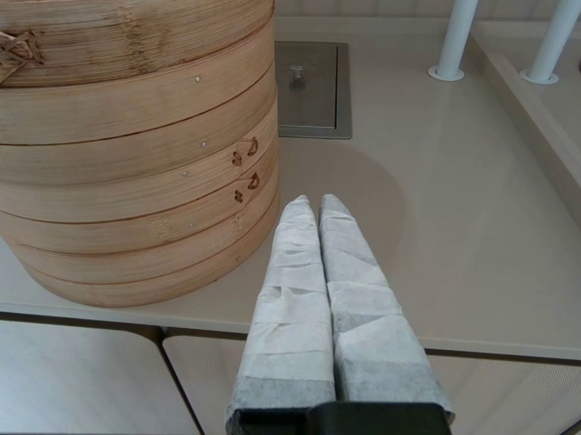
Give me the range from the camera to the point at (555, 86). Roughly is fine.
approx. 54cm

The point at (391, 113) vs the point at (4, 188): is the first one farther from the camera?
yes

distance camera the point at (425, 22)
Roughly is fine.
approx. 67cm

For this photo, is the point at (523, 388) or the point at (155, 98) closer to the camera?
the point at (155, 98)

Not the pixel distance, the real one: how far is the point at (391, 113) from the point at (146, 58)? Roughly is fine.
approx. 37cm

